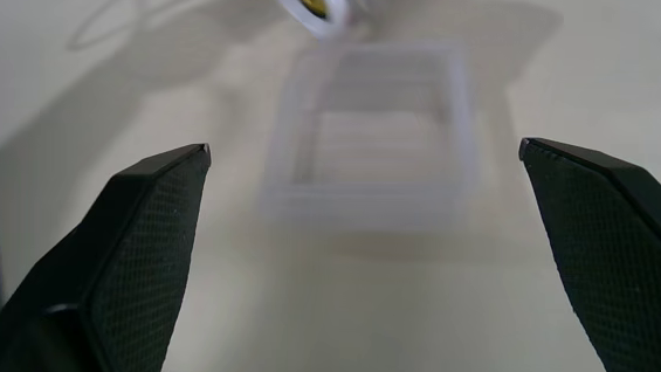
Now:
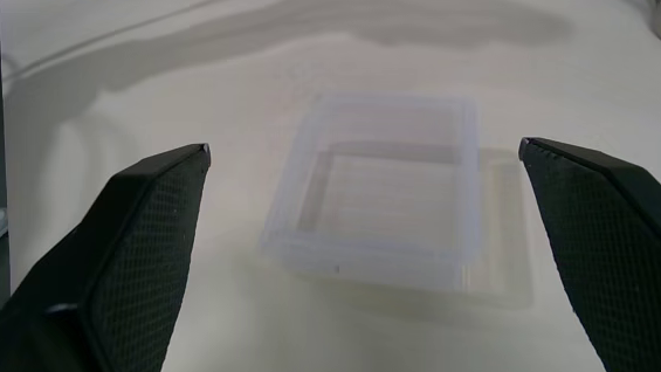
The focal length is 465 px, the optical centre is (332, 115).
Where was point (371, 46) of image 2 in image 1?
hidden
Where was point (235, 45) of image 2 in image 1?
[210, 14]
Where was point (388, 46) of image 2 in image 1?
hidden
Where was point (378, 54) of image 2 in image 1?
hidden
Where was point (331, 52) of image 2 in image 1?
hidden
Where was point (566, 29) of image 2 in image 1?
out of view
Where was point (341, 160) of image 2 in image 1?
[329, 116]
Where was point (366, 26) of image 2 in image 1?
out of view
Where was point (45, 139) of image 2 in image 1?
[25, 127]
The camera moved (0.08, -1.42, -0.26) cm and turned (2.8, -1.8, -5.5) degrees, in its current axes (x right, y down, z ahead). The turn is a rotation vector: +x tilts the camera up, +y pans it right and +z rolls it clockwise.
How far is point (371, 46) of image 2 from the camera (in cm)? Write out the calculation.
In image 1: hidden, so can't triangulate
Estimated depth ≈ 38.5 cm
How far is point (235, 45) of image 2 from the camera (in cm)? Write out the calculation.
In image 1: (210, 14)
Lens distortion: small
Without the rotation = (210, 14) rotated by (-2.8, 1.8, 5.5) degrees = (236, 28)
Parallax in y = 28 − 45 = -17 px
Pixels from centre = 28 − 115 = -87 px
Depth = (focal length × move down − pixels from centre × move ahead) ÷ parallax = (465 × (-1.42) − (-87) × (-0.26)) ÷ (-17) = (-660.3 − 22.62) ÷ (-17) = -682.92 ÷ (-17) = 40.2 cm
